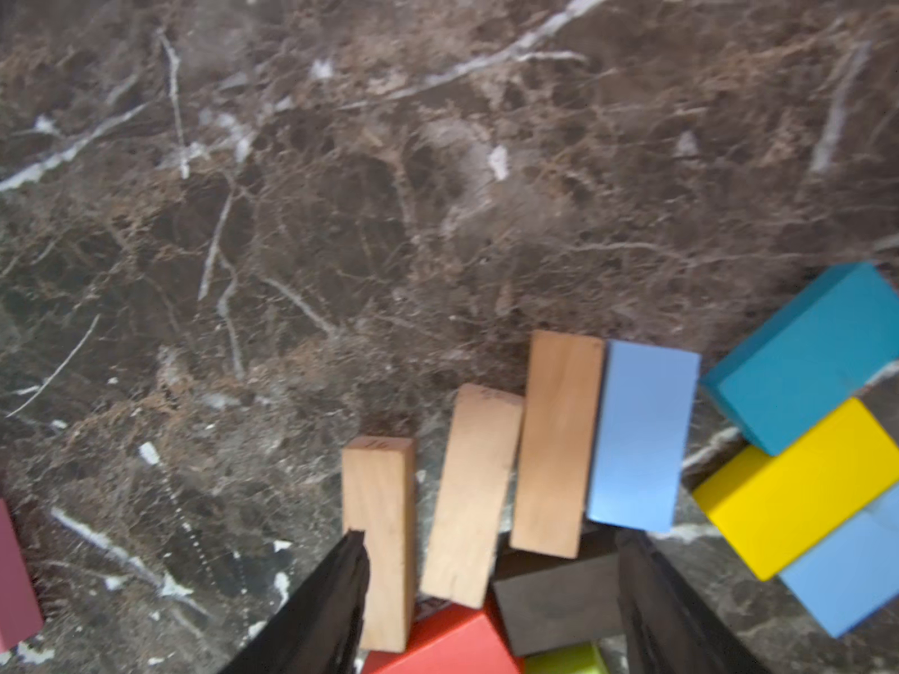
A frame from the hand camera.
Determine the vertical component, in the gripper camera image, of the light-blue block at (649,377)'s offset from the gripper's pointing line. Answer: up by 18 mm
Side offset from my fingertips to the wood block at (485,429)? Answer: left by 3 mm
How much reach is still needed along the approach axis to get level with the wood block at (485,429)? Answer: 46 mm
Should you shift left or right to be lined up with the light-blue block at (649,377)? Answer: right
